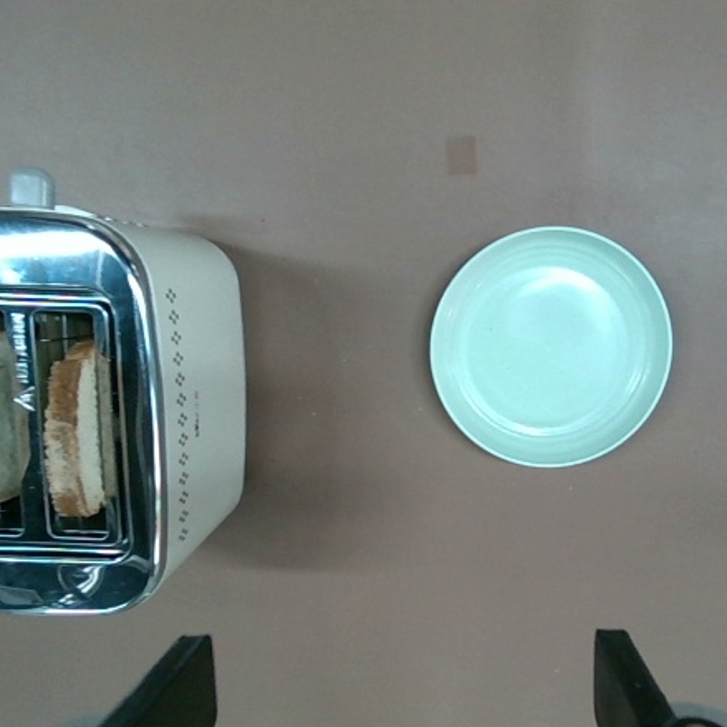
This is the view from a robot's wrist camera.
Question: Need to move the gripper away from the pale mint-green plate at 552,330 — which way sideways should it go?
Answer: Left.

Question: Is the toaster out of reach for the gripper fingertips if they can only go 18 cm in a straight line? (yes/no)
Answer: Yes.

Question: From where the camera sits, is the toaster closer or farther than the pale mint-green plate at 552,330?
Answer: Closer.

